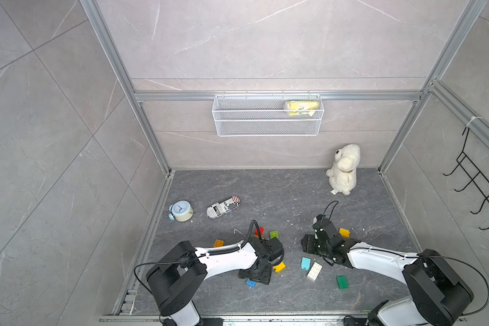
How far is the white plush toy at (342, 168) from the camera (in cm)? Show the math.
Edge pixels: (339, 192), (345, 145)
Actual span ≈ 22.6 cm
Apparent span = √((345 - 339)² + (192 - 145)²) = 47 px
Focal length ≈ 230 px
Distance = focal length · actual span / apparent span = 230 · 22.6 / 47 = 110.6 cm
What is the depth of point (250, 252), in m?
0.60
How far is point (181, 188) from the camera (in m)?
1.16
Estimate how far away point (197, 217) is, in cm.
104.1
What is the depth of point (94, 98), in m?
0.74
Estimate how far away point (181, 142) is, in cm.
114.2
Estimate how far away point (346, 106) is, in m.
0.99
